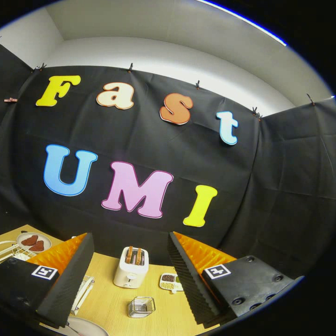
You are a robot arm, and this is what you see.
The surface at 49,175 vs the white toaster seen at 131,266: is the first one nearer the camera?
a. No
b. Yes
a
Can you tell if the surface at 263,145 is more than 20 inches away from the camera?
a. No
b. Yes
b
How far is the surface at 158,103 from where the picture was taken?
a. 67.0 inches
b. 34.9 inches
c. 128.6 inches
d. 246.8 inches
b
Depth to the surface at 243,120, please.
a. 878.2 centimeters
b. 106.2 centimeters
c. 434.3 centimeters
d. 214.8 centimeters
b
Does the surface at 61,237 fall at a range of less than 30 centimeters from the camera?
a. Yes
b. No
b
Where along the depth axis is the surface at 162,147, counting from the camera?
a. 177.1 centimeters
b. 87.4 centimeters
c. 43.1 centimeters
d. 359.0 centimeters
b
